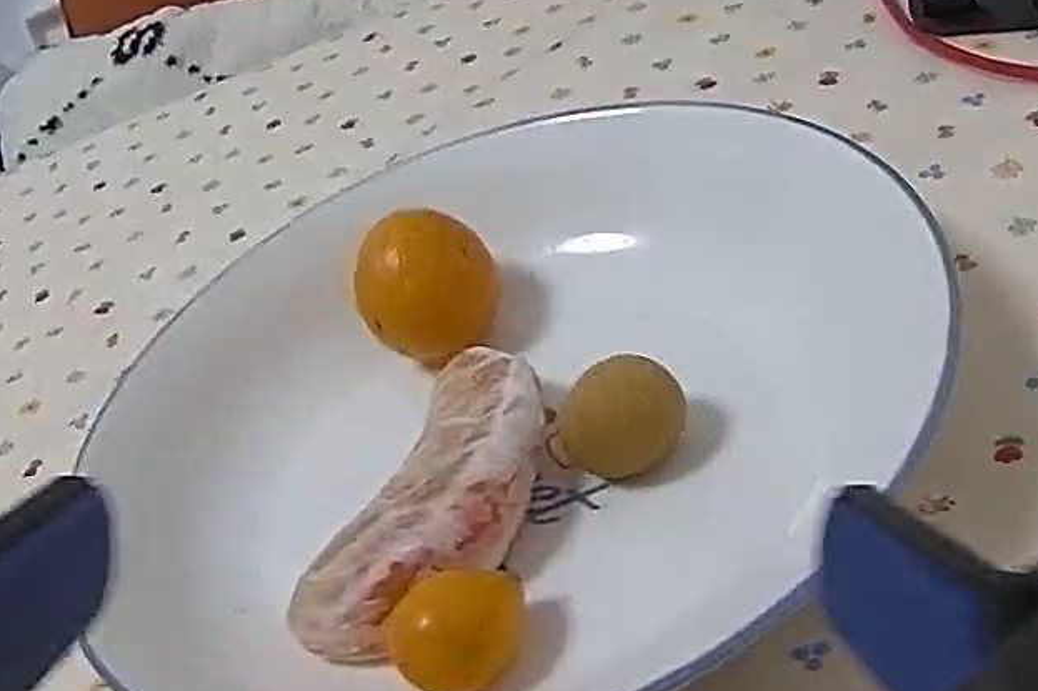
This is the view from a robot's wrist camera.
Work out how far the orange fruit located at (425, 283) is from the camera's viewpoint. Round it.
31cm
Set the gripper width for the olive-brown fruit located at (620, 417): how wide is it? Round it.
3cm
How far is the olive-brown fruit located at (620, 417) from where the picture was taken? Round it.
26cm
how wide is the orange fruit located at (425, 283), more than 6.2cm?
no
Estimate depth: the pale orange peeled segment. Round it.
25cm
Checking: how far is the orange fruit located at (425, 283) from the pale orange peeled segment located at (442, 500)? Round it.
8cm
